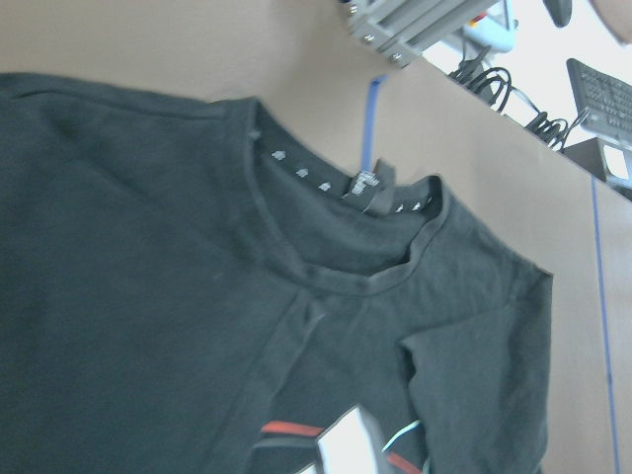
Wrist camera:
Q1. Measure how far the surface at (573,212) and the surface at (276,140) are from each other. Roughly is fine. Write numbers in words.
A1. Forty-three centimetres

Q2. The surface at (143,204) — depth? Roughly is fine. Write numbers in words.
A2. Twenty-five centimetres

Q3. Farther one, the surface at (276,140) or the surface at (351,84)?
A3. The surface at (351,84)

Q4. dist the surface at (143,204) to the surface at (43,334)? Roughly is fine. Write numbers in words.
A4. Eight centimetres

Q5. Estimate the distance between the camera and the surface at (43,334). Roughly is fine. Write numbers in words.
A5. Twenty-one centimetres

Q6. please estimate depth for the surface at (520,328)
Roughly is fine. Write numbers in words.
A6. Forty-three centimetres

